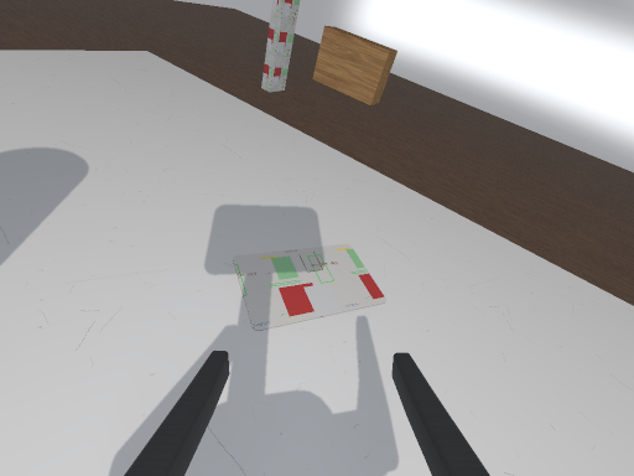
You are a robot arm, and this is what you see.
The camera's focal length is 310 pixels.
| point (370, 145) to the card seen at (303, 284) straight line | 200.7 cm. |
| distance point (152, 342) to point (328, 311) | 8.9 cm. |
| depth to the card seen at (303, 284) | 18.9 cm. |
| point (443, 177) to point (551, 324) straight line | 189.8 cm. |
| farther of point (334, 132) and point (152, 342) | Point (334, 132). |
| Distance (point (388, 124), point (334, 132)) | 64.4 cm. |
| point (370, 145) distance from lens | 205.8 cm. |
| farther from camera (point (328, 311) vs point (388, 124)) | Point (388, 124). |
